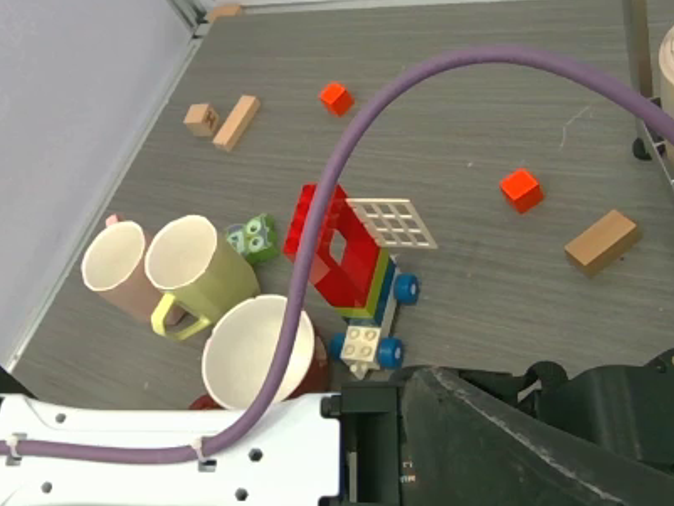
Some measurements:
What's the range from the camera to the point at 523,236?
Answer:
687 mm.
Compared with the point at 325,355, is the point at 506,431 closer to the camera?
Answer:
Yes.
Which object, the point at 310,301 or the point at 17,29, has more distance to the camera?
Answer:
The point at 17,29.
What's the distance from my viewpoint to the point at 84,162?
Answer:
1014 mm.
